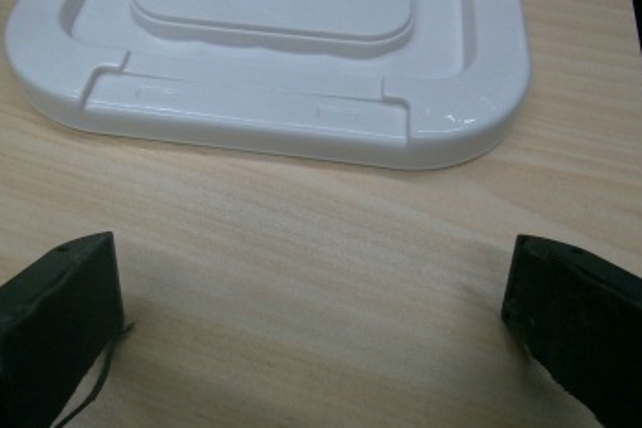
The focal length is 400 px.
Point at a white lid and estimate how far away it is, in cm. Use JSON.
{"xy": [380, 83], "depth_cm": 12.0}
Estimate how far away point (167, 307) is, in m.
0.10
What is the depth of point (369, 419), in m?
0.09
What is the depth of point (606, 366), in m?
0.06
